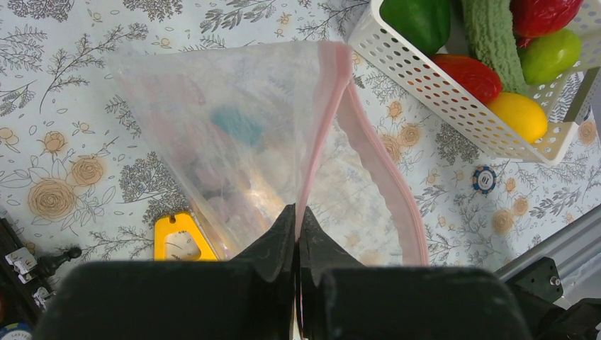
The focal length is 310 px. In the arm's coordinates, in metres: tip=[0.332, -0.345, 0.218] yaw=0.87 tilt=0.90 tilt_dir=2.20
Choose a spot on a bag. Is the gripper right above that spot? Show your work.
Bag: pixel (237, 108)
Spot straight below the gripper: (250, 189)
Gap right in the picture: about -0.014 m
Gap up in the picture: about 0.083 m
Picture right, in the arm's axes = (cos(yaw), sin(yaw)) = (cos(0.87), sin(0.87)) = (0.645, 0.764)
Picture up, in the arm's axes = (-sin(yaw), cos(yaw)) = (-0.764, 0.645)
Move = gap right * picture right + gap up * picture up = -0.014 * (0.645, 0.764) + 0.083 * (-0.764, 0.645) = (-0.072, 0.043) m
Goal = tip + move = (0.332, -0.345) + (-0.072, 0.043) = (0.260, -0.302) m
Length of the move = sqrt((-0.072)^2 + 0.043^2) = 0.084 m
Lined up (within 0.02 m)? 0.084 >= 0.02, so no
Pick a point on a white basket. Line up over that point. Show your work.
White basket: pixel (383, 46)
Spot straight below the gripper: (250, 189)
Gap right in the picture: about 0.137 m
Gap up in the picture: about 0.152 m
Picture right, in the arm's axes = (cos(yaw), sin(yaw)) = (cos(0.87), sin(0.87)) = (0.645, 0.764)
Picture up, in the arm's axes = (-sin(yaw), cos(yaw)) = (-0.764, 0.645)
Move = gap right * picture right + gap up * picture up = 0.137 * (0.645, 0.764) + 0.152 * (-0.764, 0.645) = (-0.028, 0.203) m
Goal = tip + move = (0.332, -0.345) + (-0.028, 0.203) = (0.304, -0.142) m
Length of the move = sqrt((-0.028)^2 + 0.203^2) = 0.205 m
Already lined up (within 0.02 m)? 0.205 >= 0.02, so no
